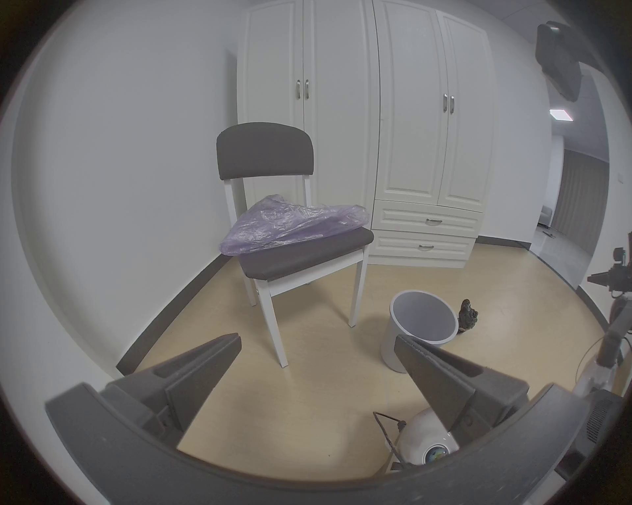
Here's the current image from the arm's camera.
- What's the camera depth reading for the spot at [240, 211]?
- 1141 millimetres
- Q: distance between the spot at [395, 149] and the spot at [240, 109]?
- 900 millimetres
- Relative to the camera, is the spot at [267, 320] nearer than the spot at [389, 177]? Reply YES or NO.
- YES
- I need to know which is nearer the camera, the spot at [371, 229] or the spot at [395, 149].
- The spot at [395, 149]
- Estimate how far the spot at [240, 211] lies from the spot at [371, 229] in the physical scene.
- 901 millimetres
